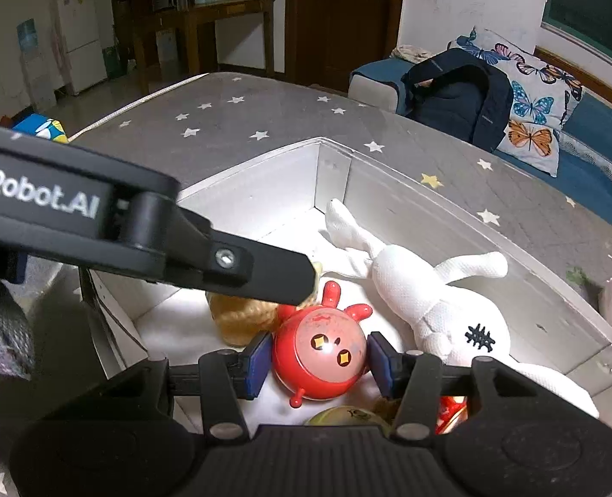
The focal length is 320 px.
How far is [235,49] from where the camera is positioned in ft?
7.55

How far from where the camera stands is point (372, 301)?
8.33 inches

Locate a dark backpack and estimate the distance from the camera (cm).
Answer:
(461, 94), 94.1 cm

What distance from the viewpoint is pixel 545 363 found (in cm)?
15.6

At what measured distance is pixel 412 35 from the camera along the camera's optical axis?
148.8cm

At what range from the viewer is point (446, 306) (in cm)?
15.9

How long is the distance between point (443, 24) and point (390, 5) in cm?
34.6

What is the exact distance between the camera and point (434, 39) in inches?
56.05

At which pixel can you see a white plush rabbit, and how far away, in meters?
(439, 299), 0.164 meters

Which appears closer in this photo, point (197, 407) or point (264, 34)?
point (197, 407)

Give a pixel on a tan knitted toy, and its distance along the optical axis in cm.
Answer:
[242, 320], 15.7 cm

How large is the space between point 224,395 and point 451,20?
196.5cm

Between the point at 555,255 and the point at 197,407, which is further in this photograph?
the point at 555,255

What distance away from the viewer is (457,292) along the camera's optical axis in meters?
0.16

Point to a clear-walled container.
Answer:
(419, 204)

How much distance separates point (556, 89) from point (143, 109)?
1.51 m

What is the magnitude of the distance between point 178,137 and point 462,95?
99.9 centimetres

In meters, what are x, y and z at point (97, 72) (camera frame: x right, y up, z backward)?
(-2.697, 2.277, -2.961)

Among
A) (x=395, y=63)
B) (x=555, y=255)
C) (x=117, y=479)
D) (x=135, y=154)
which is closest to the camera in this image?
(x=117, y=479)

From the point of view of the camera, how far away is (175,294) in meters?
0.21

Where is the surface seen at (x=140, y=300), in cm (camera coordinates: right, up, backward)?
(-11.3, -3.4, -19.4)

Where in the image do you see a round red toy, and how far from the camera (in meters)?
(319,350), 0.125 meters
